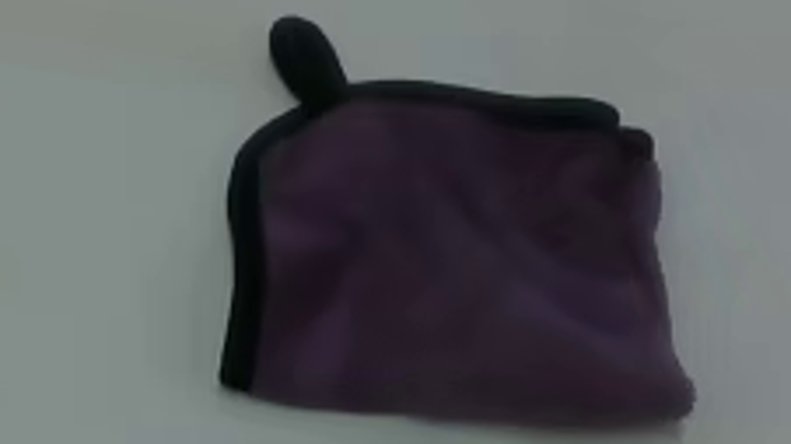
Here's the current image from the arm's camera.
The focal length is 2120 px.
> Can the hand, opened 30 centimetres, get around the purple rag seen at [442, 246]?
Yes
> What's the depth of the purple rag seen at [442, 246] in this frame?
I'd say 58.6 centimetres.
